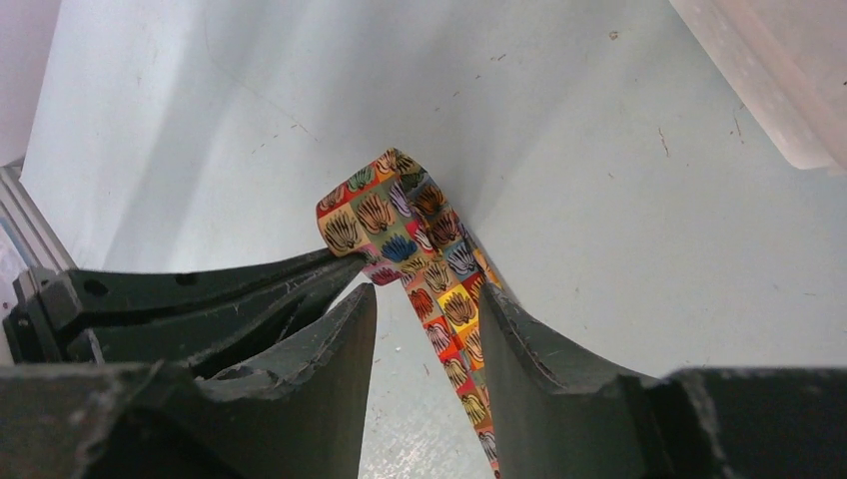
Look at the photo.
the necktie at (387, 215) distance from fingertips - 7cm
